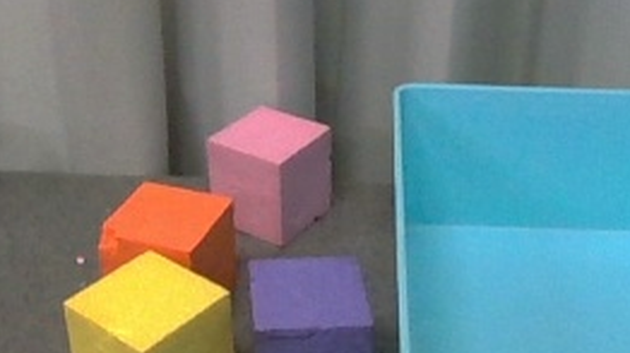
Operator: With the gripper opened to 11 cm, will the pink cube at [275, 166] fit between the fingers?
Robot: yep
